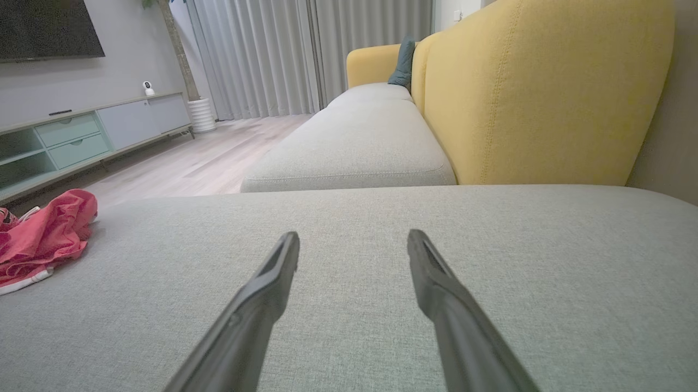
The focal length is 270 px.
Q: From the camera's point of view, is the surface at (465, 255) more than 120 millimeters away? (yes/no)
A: Yes
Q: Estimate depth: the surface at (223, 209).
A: 439 millimeters
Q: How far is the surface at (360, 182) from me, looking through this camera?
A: 640 millimeters
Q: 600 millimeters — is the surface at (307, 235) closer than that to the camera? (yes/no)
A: Yes
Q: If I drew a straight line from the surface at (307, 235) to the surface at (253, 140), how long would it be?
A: 2604 millimeters
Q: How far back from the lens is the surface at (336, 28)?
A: 3252 millimeters
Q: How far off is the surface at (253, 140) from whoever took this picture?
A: 2650 millimeters
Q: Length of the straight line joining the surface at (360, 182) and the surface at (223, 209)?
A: 316 millimeters
